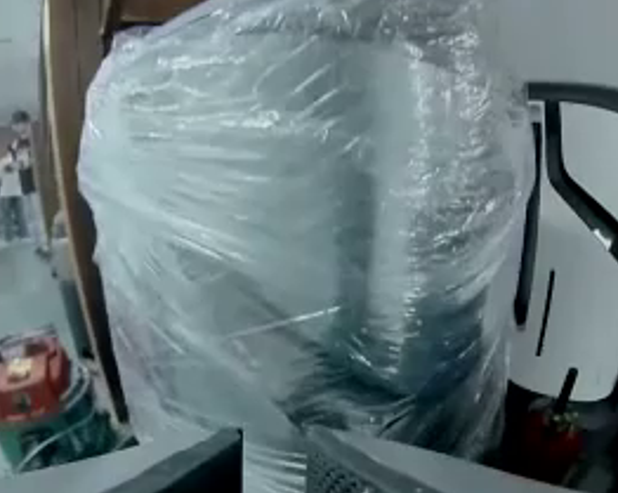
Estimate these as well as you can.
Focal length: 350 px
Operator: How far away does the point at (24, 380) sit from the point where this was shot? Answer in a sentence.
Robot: The point at (24, 380) is at a depth of 653 millimeters.
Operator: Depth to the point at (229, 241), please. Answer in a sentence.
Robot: Relative to the camera, the point at (229, 241) sits at a depth of 322 millimeters.
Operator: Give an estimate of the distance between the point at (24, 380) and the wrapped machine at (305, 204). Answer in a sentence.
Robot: Measured in 3D, the distance from the point at (24, 380) to the wrapped machine at (305, 204) is 842 millimeters.
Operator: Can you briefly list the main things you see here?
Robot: Plastic-wrapped bulky object, wooden post, red and green equipment, black tubular frame, gripper jaws, person
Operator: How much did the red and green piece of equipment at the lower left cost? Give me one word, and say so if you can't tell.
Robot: Unknown
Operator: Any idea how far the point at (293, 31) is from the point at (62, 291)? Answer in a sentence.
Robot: A string stretched from the point at (293, 31) to the point at (62, 291) would measure 1416 millimeters.
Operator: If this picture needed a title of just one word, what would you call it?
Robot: Wrapped
